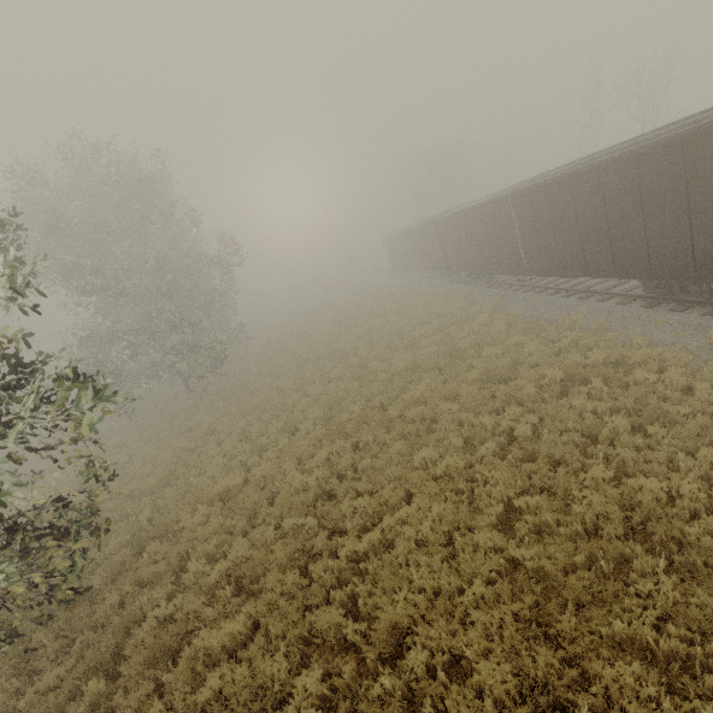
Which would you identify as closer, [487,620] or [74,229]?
[487,620]

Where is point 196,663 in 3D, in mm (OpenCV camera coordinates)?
(-2792, 5360, 6597)

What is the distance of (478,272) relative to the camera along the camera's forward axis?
24083mm

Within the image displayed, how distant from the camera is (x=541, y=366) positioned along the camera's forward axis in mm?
12022

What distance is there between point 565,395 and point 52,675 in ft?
42.2

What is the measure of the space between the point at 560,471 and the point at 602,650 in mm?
3158

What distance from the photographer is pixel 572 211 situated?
44.1 ft

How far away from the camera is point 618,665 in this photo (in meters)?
4.25

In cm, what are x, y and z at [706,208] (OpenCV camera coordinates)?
(823, -346, 917)

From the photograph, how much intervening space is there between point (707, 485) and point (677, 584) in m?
1.93

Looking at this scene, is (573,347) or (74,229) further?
(74,229)

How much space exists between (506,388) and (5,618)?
1185 centimetres

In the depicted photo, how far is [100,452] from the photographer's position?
22.0 meters

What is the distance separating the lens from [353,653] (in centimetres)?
597

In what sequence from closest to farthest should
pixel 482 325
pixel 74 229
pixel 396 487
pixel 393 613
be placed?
pixel 393 613 → pixel 396 487 → pixel 482 325 → pixel 74 229

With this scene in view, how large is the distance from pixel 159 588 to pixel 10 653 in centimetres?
256

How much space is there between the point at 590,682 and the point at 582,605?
109cm

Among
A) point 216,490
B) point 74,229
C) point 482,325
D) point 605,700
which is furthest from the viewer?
point 74,229

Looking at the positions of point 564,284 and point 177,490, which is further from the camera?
point 564,284

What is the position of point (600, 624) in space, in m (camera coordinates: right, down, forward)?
(3.30, 3.63, 5.13)

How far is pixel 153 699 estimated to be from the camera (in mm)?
6179
